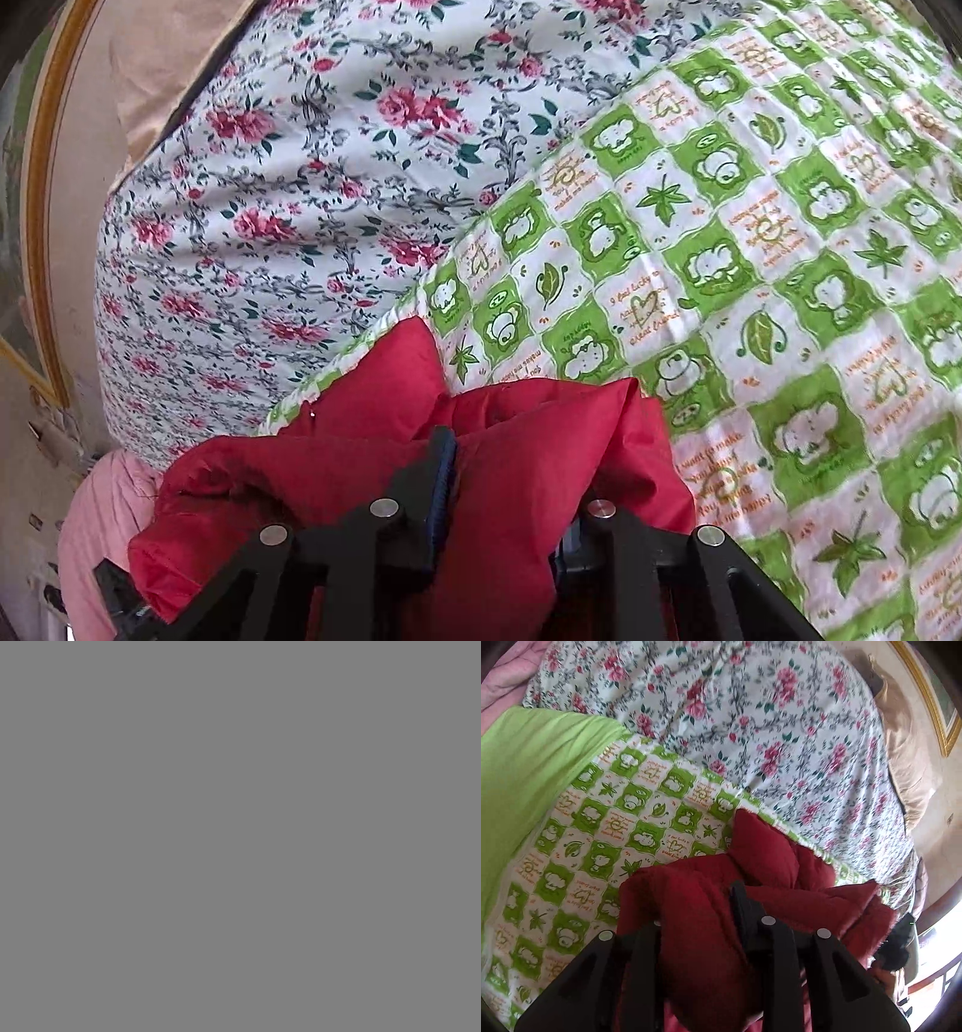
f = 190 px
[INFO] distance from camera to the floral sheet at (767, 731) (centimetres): 22.5
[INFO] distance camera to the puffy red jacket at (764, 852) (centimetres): 24.8
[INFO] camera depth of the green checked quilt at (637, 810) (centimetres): 23.2
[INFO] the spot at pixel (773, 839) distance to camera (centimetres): 26.2
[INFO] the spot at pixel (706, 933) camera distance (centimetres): 7.6
